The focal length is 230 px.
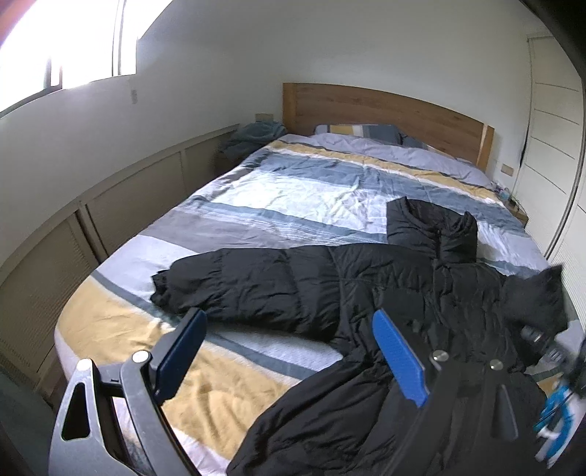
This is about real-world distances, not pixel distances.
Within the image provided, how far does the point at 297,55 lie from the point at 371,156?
1.054 metres

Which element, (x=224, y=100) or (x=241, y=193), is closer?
(x=241, y=193)

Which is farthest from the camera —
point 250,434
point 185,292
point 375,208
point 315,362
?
point 375,208

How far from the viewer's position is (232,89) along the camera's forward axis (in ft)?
4.984

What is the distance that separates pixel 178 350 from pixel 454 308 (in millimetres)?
490

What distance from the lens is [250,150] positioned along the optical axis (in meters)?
1.559

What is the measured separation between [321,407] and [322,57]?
78.35 inches

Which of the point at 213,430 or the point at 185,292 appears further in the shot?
the point at 185,292

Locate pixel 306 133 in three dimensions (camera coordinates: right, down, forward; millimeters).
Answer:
(131, -905, 1661)

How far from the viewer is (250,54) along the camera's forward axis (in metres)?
1.379

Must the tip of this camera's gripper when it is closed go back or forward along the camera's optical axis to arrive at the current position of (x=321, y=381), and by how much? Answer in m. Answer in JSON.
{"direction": "forward", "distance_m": 0.121}

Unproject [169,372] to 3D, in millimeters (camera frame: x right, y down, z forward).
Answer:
(-45, 47, 65)

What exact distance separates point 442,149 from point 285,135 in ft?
4.138

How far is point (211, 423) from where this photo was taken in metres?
0.226

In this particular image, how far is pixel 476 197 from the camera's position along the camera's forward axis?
95.1 centimetres

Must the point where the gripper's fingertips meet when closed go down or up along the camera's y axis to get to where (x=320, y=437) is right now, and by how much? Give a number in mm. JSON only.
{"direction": "down", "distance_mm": 185}

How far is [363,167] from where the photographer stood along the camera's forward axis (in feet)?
3.544

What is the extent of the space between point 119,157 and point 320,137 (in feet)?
4.101

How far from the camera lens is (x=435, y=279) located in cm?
41.3

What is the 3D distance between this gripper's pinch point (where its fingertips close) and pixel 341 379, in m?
0.195

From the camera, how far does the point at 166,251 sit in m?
0.494

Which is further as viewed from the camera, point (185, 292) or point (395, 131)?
point (395, 131)

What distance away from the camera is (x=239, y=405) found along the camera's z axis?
0.252m

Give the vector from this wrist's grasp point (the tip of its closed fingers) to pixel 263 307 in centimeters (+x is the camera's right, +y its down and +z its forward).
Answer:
(-4.1, 6.3, 21.4)

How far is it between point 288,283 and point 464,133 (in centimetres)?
191.5

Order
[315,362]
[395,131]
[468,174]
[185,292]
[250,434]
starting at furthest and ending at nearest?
[395,131], [468,174], [185,292], [315,362], [250,434]

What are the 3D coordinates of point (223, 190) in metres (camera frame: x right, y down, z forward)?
(-0.241, -0.199, 0.785)
